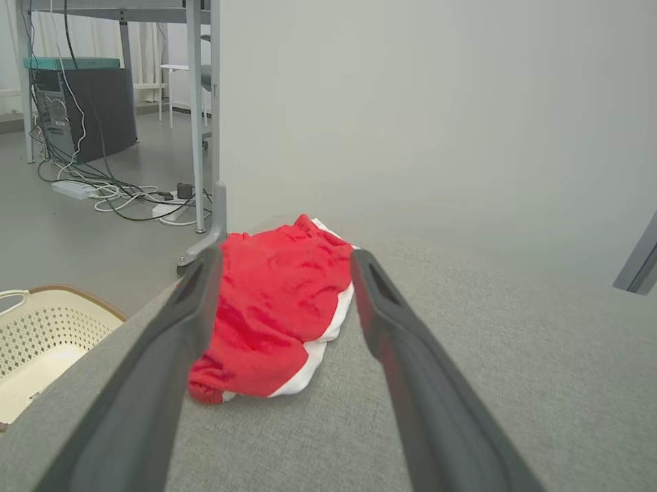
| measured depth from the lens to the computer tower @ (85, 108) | 1488 mm |
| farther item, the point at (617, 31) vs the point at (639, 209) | The point at (639, 209) |
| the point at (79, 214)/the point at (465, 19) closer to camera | The point at (465, 19) |
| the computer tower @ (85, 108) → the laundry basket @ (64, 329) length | 1364 mm |
